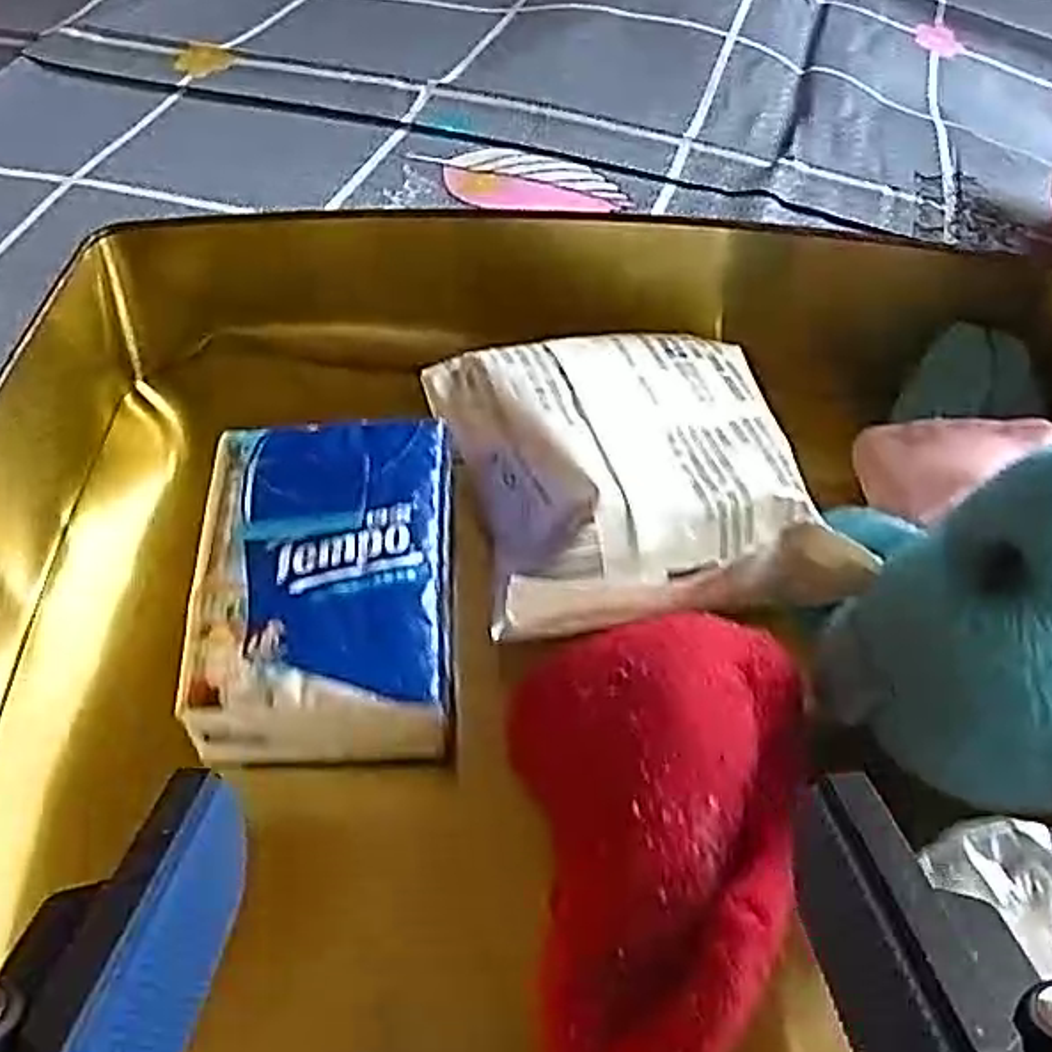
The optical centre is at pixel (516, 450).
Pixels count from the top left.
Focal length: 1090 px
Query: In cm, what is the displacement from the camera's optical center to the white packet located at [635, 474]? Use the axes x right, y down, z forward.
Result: (2.5, -0.6, 22.8)
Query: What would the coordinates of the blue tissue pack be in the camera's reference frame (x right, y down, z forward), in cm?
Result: (-3.8, 2.0, 21.0)
